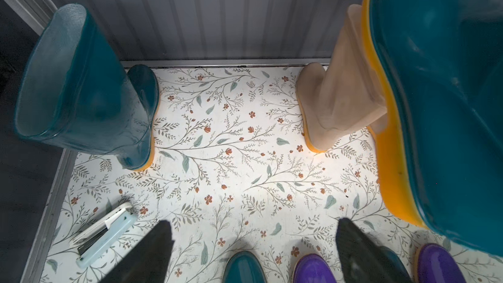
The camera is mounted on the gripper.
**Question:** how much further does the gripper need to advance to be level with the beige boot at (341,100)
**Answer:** 249 mm.

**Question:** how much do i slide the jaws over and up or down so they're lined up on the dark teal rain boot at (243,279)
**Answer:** Left 15 mm and down 297 mm.

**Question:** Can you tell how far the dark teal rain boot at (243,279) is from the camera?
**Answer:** 339 mm.

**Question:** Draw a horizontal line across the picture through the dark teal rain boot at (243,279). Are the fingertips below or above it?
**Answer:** Above.

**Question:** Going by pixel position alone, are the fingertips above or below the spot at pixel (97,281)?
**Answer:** Above.

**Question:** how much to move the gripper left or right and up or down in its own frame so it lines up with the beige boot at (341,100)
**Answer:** Right 148 mm and down 50 mm.

